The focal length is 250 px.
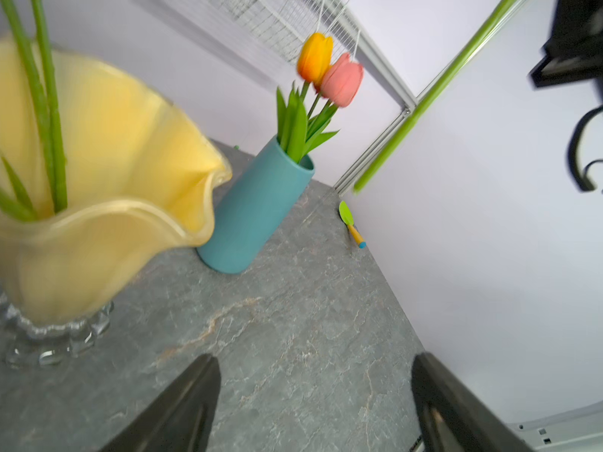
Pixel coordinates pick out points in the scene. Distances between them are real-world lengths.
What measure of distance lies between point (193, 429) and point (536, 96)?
3.053ft

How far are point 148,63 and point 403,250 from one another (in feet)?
2.596

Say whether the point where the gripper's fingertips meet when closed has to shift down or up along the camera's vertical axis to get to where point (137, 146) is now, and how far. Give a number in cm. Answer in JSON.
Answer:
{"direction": "up", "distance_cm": 10.8}

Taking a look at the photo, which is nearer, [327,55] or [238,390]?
[327,55]

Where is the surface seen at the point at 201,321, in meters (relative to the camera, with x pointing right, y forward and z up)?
(-0.136, 0.357, -0.123)

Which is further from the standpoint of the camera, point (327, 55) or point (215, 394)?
point (327, 55)

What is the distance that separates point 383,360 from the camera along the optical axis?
0.555 meters

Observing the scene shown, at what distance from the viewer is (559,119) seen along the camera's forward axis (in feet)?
1.954

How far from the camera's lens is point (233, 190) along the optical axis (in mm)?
364

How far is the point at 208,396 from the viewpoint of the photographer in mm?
95

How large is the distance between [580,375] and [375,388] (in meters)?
0.457

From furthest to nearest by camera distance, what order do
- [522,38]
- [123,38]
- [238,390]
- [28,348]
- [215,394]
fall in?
[522,38] > [123,38] > [238,390] > [28,348] > [215,394]

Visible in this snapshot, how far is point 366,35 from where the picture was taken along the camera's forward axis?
59.5 centimetres

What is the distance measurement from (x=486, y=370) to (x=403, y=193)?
51.2 centimetres

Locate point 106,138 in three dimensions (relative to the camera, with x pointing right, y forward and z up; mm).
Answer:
(-147, 197, 62)

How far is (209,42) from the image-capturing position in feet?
1.720

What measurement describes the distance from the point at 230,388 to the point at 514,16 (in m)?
1.085

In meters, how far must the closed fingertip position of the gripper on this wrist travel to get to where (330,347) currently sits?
0.419

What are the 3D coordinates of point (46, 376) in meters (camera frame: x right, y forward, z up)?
(-0.229, 0.240, -0.126)

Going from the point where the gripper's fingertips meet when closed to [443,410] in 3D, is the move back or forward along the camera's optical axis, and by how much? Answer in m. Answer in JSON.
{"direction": "back", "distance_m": 0.026}

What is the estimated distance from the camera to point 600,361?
0.504 metres

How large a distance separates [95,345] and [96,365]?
0.019 meters

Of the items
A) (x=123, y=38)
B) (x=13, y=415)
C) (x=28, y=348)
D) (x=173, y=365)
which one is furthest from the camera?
(x=123, y=38)

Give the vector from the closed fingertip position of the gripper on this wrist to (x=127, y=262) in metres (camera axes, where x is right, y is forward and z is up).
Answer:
(-0.123, 0.084, 0.026)

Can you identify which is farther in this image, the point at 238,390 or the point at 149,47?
the point at 149,47

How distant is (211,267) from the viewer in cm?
40.6

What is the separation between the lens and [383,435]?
17.07 inches
